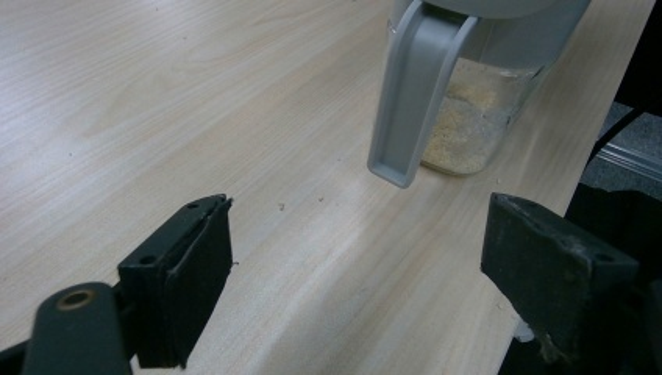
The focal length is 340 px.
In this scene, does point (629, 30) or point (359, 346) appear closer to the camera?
point (359, 346)

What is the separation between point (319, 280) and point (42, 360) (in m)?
0.108

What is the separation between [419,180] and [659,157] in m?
1.239

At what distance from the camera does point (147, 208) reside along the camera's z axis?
0.167 metres

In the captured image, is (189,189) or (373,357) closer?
(373,357)

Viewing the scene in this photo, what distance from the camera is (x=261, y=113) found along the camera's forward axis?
21.4cm

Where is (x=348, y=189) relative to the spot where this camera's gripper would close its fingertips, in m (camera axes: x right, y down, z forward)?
(0.000, -0.005, 0.067)

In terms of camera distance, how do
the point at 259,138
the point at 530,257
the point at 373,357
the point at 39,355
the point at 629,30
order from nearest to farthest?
the point at 39,355 < the point at 530,257 < the point at 373,357 < the point at 259,138 < the point at 629,30

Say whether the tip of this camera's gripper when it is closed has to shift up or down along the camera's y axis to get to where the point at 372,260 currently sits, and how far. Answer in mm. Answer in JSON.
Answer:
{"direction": "down", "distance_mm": 27}

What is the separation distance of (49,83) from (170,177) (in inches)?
5.13

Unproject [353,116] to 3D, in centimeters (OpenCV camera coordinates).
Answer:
(1.5, -4.5, 21.6)

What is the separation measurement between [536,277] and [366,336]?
0.250 feet

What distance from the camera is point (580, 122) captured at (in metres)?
0.217

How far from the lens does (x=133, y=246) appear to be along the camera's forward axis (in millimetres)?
154

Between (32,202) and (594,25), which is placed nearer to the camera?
(32,202)

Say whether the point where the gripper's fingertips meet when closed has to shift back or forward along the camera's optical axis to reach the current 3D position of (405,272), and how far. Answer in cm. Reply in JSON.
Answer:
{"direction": "forward", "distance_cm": 3.9}

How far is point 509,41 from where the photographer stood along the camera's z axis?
0.122 m

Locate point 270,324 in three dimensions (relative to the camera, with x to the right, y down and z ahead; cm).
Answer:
(-2.4, 5.5, 13.6)

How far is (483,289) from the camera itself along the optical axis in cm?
14.7

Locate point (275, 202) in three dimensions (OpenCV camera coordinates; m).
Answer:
(-0.027, 0.008, 0.173)

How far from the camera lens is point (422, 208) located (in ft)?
0.567

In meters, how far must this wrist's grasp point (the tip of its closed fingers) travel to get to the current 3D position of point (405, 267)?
0.055

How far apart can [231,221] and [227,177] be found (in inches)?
1.12

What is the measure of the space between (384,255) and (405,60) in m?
0.085

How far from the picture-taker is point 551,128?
213mm

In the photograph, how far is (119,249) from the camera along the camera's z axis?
15.3cm

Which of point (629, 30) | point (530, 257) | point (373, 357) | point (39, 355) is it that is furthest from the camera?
point (629, 30)
